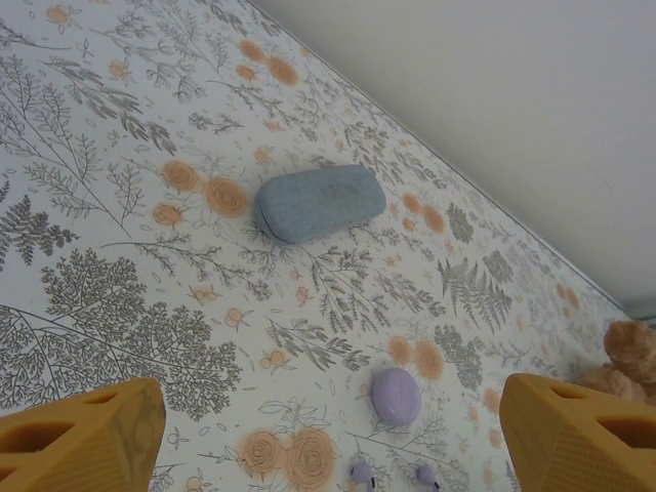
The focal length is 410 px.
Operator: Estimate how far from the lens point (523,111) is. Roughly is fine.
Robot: The camera is 60 cm from point (523,111).
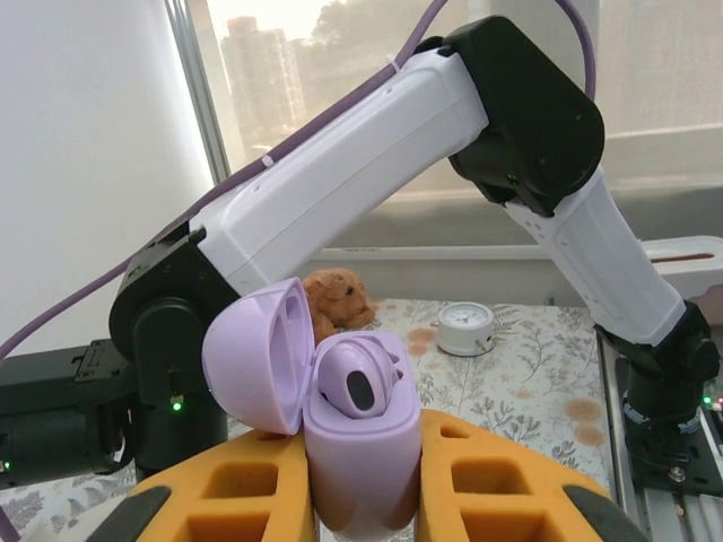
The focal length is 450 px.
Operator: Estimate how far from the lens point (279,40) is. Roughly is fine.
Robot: The camera is 85 cm from point (279,40).
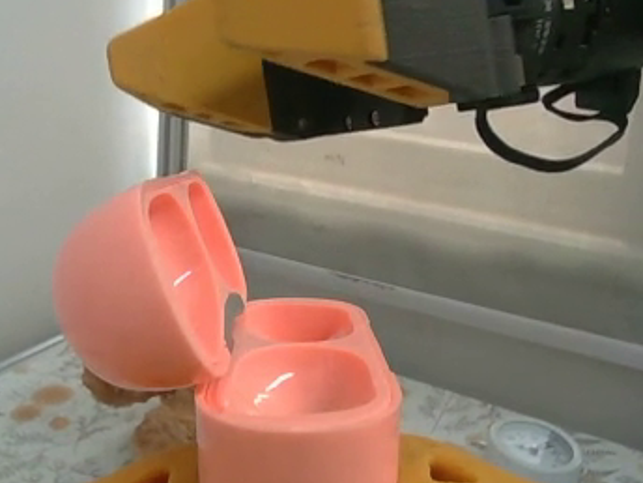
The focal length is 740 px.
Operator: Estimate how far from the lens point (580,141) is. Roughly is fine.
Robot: The camera is 83 cm from point (580,141).
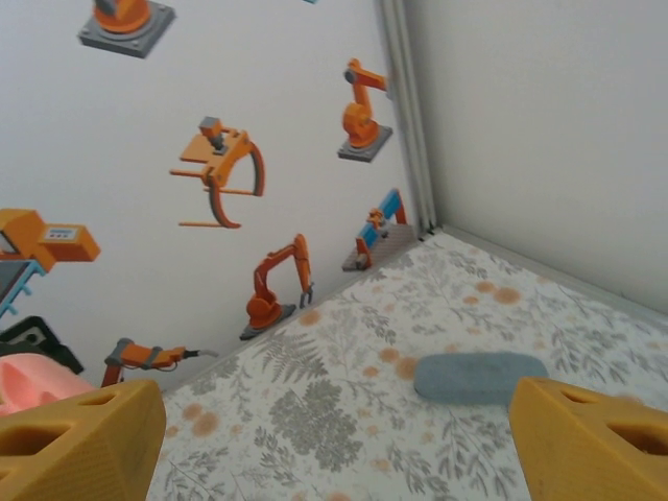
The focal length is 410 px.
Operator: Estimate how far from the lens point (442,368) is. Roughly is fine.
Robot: The camera is 52 cm from point (442,368).
